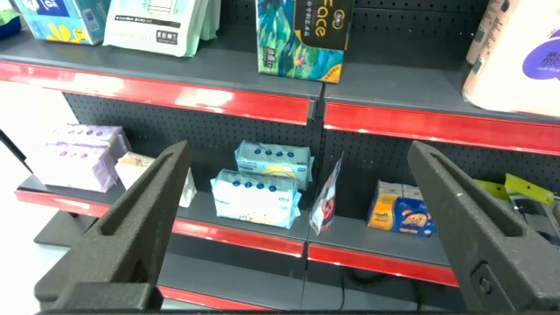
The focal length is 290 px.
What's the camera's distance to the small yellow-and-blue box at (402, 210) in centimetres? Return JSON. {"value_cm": 66.6}
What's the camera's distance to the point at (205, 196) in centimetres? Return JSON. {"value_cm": 82.8}
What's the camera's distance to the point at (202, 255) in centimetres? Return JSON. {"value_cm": 109.1}
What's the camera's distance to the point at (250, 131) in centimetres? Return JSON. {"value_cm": 82.3}
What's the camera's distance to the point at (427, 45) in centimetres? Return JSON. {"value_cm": 57.9}
